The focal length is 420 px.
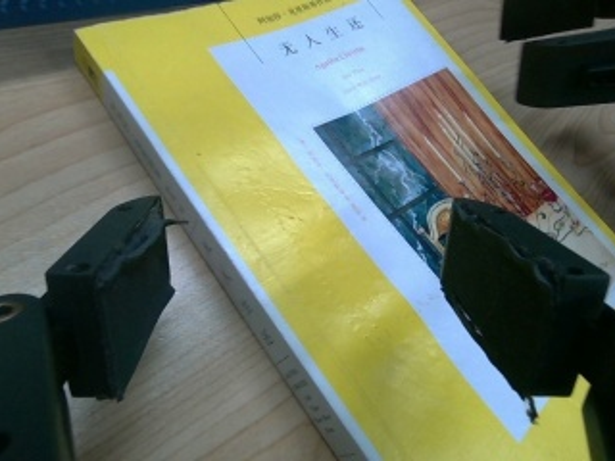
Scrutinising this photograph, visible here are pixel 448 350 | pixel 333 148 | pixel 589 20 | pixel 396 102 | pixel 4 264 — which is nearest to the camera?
pixel 4 264

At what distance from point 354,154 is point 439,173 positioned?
1.40 inches

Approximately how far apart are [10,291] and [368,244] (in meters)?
0.103

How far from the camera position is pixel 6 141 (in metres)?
0.122

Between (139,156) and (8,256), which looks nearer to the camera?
(8,256)

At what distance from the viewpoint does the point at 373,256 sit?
135mm

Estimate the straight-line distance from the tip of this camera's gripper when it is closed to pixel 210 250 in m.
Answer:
0.032

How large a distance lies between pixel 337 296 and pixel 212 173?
53 mm

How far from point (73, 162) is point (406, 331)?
4.55 inches

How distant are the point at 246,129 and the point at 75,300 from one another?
94mm

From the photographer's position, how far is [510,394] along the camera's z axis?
12.7 cm

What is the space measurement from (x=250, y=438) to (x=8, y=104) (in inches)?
5.02

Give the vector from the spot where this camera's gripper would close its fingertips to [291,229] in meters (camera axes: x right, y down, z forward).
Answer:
(-0.003, 0.004, 0.020)

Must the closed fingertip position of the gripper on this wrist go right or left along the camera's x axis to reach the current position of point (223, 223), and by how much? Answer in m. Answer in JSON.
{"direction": "left", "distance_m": 0.022}

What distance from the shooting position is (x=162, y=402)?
0.105 meters

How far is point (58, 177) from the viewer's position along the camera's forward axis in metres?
0.123

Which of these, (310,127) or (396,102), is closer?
(310,127)

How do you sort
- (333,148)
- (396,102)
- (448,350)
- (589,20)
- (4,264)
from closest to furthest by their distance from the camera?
(4,264)
(448,350)
(333,148)
(396,102)
(589,20)

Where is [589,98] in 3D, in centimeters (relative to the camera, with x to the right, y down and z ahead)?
(10.2, -4.8, 15.7)

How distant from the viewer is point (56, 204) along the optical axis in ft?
0.390

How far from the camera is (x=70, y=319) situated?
0.199 ft

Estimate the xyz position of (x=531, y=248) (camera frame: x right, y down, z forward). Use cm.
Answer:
(4.0, 0.3, 7.7)

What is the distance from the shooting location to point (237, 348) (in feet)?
0.392

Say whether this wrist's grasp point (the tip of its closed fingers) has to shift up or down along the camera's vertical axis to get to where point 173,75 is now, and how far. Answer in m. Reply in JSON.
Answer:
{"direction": "up", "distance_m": 0.049}

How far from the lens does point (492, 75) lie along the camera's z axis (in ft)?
0.852

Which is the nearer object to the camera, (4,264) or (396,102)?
(4,264)

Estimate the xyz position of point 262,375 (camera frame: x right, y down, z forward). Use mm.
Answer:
(-13, 41, 118)
